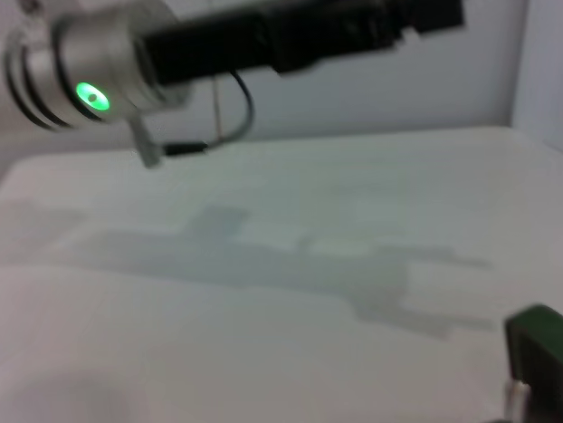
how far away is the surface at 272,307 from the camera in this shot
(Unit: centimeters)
35.8 cm.
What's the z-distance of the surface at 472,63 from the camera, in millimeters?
669 mm.
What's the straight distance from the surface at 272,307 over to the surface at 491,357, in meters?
0.135 m.
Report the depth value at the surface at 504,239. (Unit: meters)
0.449 m.
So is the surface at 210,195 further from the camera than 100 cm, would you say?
No.
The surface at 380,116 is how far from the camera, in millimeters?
681 mm.
